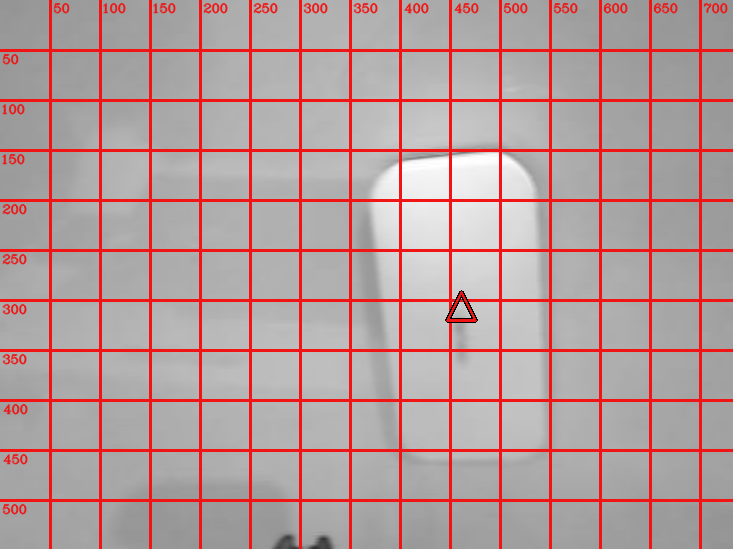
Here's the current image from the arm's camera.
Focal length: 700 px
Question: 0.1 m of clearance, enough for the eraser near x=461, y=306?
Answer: Yes.

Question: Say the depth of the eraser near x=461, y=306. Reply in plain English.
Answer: From the look of it, the eraser near x=461, y=306 is 0.289 m from the camera.

